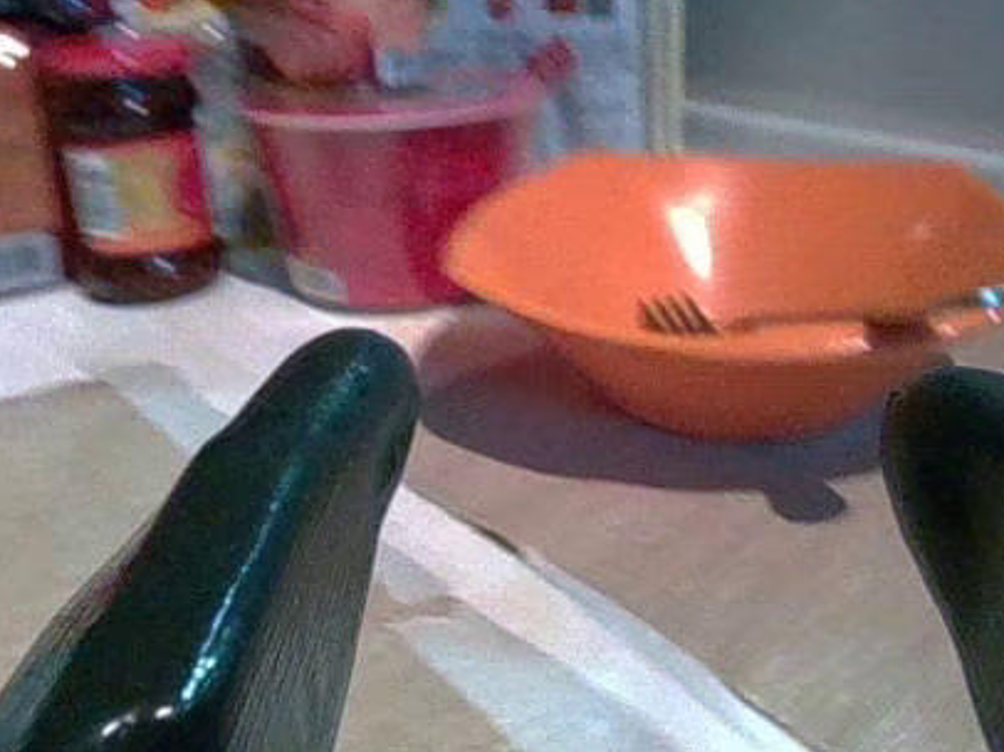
Judging by the image, which way, down or up, should the dark jar at pixel 117,92 go to reach the fork at pixel 673,312?
Down

I need to know whether the dark jar at pixel 117,92 is narrow enough for fingers that open to 0.027 m. Is it? Return a boolean.
False

Assuming the camera doesn't move, which way should the dark jar at pixel 117,92 be pushed sideways so it sits in the horizontal centre of the image?
Right

Where is the dark jar at pixel 117,92 relative to the fork at pixel 673,312 in the image, left or right?
Left

